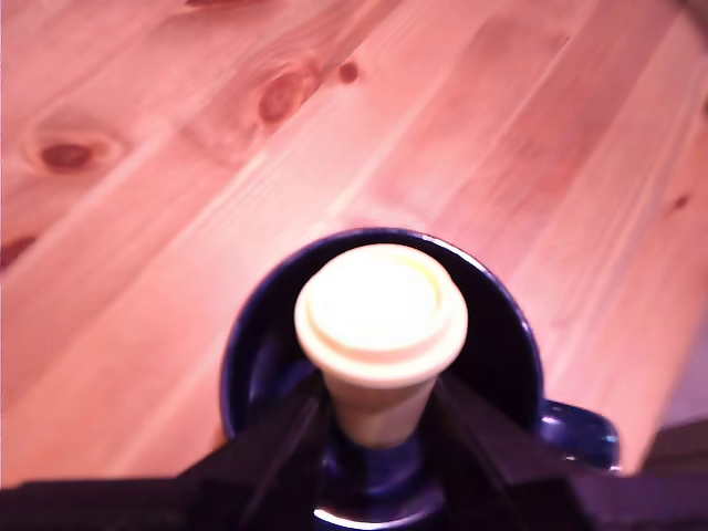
[request] The table at x=167, y=199 further away than the smooth matt cream capsule at x=382, y=321?
[reply] Yep.
[request] So is the cup at x=503, y=333 further from the camera than 8 in, would you say?
[reply] Nope.
[request] Which has the lower depth value, the spot at pixel x=668, y=52 or the spot at pixel x=336, y=333?
[reply] The spot at pixel x=336, y=333.
[request] depth check: the spot at pixel x=224, y=132 beyond the spot at pixel x=284, y=469?
[reply] Yep.
